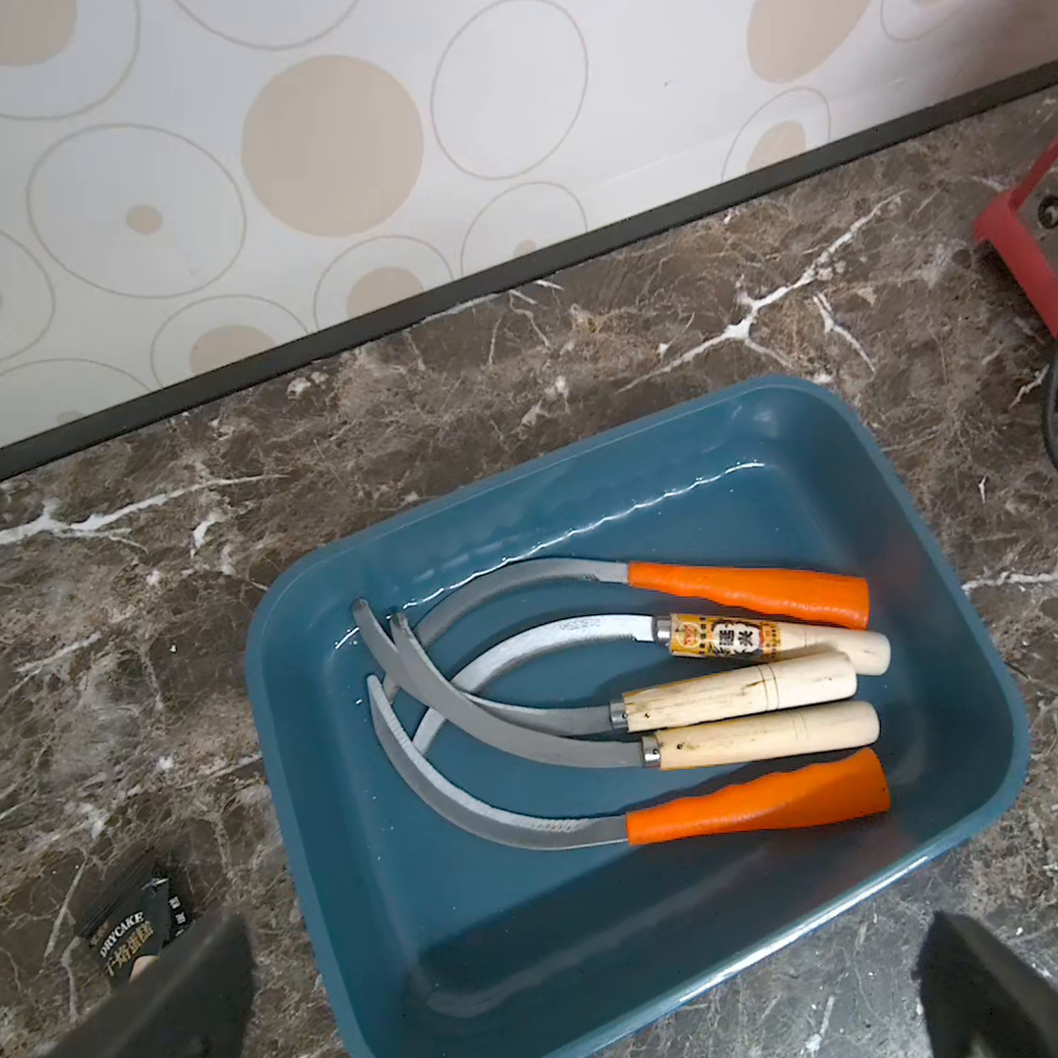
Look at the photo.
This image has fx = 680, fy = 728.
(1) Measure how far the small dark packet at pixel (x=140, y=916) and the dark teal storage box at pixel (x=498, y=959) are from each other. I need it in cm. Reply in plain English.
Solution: Straight-line distance, the small dark packet at pixel (x=140, y=916) to the dark teal storage box at pixel (x=498, y=959): 17.9 centimeters.
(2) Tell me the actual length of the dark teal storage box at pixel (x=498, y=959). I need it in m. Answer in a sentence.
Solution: At full length, the dark teal storage box at pixel (x=498, y=959) measures close to 0.351 meters.
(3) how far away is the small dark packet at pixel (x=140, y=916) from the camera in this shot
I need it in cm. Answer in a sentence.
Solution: The camera sees the small dark packet at pixel (x=140, y=916) at a depth of 33.9 centimeters.
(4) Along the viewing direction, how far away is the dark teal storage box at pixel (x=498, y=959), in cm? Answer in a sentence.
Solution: The dark teal storage box at pixel (x=498, y=959) is at a depth of 35.3 centimeters.
